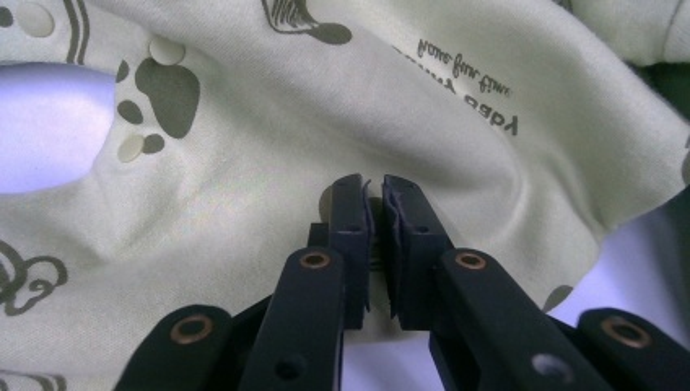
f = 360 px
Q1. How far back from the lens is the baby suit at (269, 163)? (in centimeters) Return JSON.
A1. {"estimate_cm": 11.2}

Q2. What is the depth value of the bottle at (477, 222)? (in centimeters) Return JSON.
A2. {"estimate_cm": null}

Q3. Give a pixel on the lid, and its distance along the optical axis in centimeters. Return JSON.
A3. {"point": null, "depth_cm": null}

